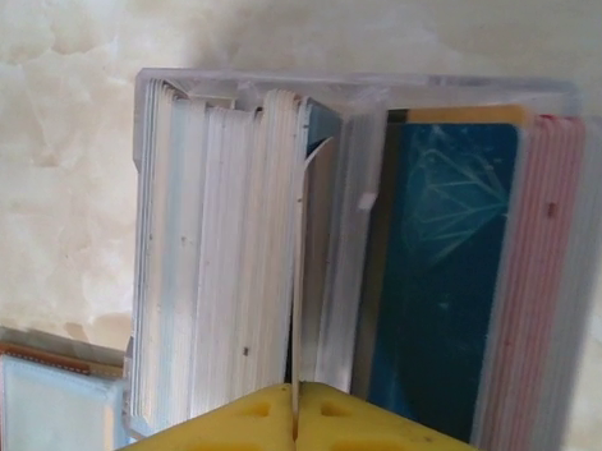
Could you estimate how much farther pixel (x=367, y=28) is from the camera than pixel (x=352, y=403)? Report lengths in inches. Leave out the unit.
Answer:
2.8
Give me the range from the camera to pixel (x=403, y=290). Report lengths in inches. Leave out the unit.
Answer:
4.0
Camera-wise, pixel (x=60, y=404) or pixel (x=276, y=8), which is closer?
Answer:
pixel (x=276, y=8)
